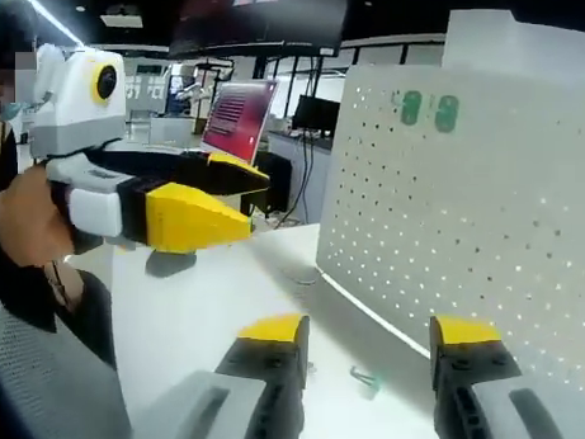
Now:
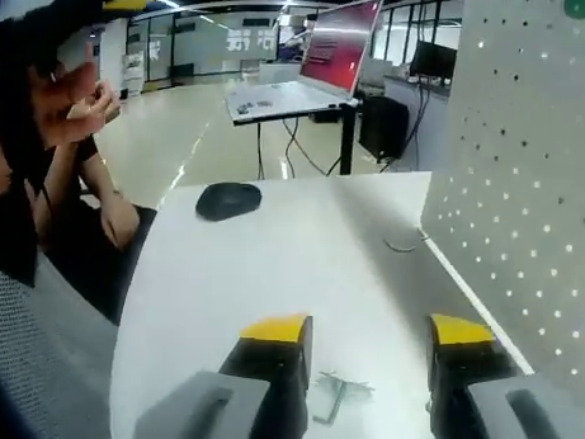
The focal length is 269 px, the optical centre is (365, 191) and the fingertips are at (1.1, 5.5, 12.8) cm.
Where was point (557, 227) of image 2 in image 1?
[404, 251]
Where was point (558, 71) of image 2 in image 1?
[396, 158]
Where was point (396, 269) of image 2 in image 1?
[305, 296]
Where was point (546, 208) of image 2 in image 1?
[393, 239]
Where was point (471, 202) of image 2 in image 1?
[348, 243]
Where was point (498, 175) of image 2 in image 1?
[362, 224]
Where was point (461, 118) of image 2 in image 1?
[337, 186]
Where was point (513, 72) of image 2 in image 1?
[368, 159]
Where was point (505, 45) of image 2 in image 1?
[364, 139]
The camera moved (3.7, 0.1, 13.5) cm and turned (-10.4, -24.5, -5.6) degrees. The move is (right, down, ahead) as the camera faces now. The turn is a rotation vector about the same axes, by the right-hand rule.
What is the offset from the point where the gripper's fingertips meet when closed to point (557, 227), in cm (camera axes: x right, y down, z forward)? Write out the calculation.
Same point in image 1: (404, 251)
Lens distortion: too large to triangulate
Estimated depth ~ 16.7 cm
Right of the camera ~ 14.8 cm
Down from the camera ~ 2.8 cm
Offset = (right, down, depth) - fingertips = (14.8, 2.8, 16.7) - (1.1, 5.5, 12.8) = (13.7, -2.7, 3.9) cm
Between the fingers? no
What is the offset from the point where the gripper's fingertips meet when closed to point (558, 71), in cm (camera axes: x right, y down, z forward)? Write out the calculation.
Same point in image 1: (396, 158)
Lens distortion: too large to triangulate
Estimated depth ~ 14.8 cm
Right of the camera ~ 14.5 cm
Down from the camera ~ -9.0 cm
Offset = (right, down, depth) - fingertips = (14.5, -9.0, 14.8) - (1.1, 5.5, 12.8) = (13.4, -14.5, 2.0) cm
Between the fingers? no
